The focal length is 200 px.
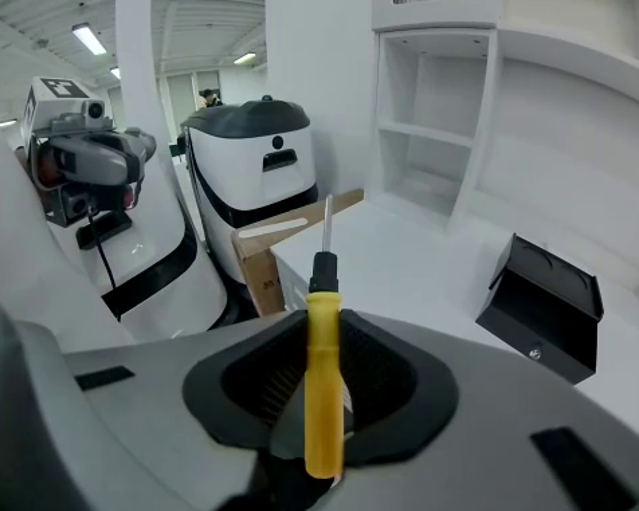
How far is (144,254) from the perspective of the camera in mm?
522

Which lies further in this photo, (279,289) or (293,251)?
(279,289)

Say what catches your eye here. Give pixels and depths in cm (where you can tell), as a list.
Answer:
- box (544, 305)
- screwdriver (322, 374): 11.8 cm

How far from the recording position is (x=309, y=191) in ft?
3.116

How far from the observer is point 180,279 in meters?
0.655

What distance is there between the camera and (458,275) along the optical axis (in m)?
0.391

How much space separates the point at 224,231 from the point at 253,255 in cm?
36.2

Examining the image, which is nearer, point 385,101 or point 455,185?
point 385,101

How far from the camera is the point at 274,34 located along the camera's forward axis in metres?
0.814

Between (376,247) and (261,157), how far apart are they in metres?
0.542

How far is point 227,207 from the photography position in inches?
30.06

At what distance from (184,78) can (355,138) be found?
19.616ft

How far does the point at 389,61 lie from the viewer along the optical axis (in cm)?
35.7

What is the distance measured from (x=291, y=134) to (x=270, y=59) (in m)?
0.877

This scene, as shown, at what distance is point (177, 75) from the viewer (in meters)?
3.314

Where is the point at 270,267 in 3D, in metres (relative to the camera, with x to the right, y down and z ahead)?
(-0.156, 0.041, 0.647)

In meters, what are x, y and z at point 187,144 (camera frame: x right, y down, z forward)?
(-0.604, -0.475, 0.732)

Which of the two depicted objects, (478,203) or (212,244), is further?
(212,244)
